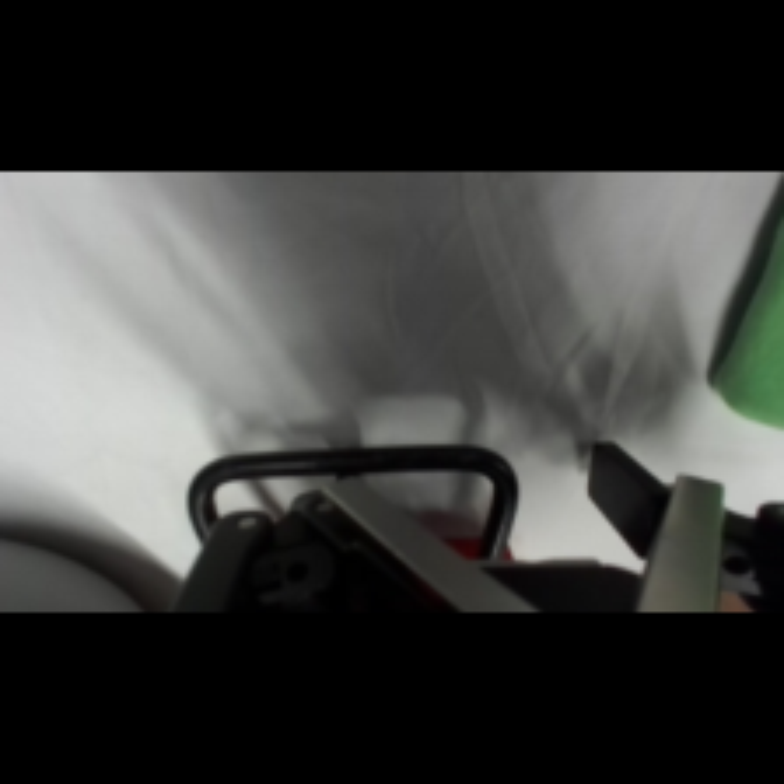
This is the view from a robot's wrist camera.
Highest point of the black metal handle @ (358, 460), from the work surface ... 2.0 centimeters.
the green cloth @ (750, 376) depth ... 13.2 centimeters.
